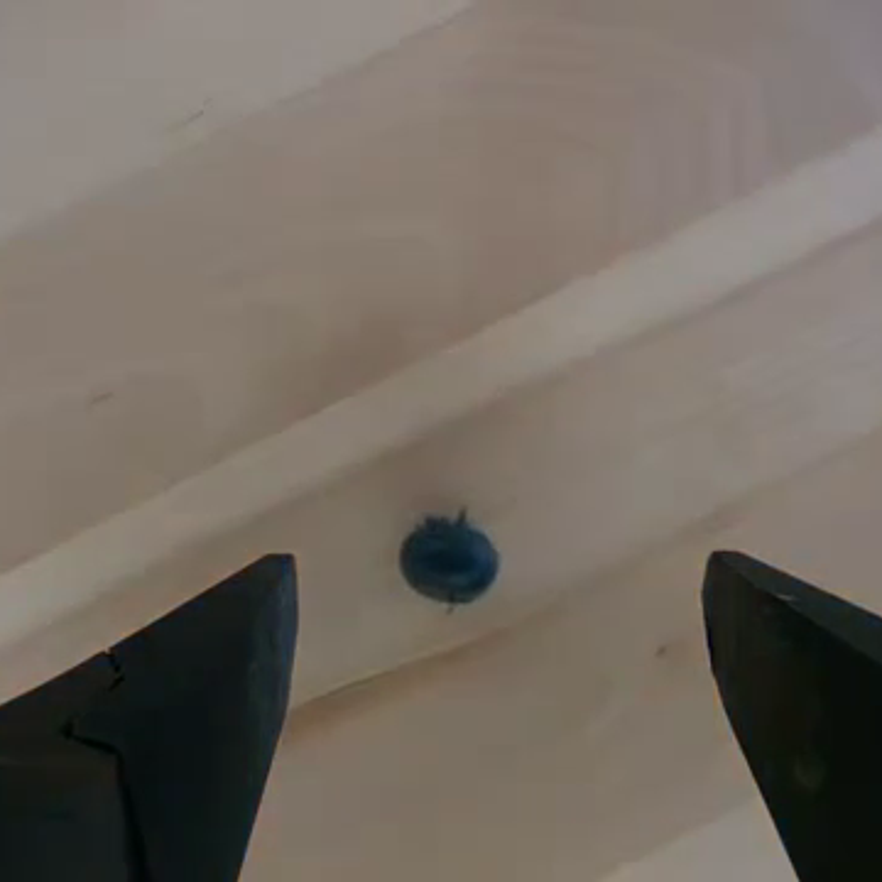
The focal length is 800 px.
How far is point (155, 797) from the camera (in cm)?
6.7
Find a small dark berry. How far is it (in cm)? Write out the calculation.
Position in the image: (449, 559)
Edge pixels: (414, 526), (482, 593)
Apparent size = √((482 - 414)² + (593 - 526)²) = 95 px
Real size ≈ 1.6 cm
Distance = focal length · real size / apparent size = 800 · 1.6 / 95 = 13.5 cm
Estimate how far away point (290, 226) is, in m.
0.129
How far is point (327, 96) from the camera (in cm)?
12.9
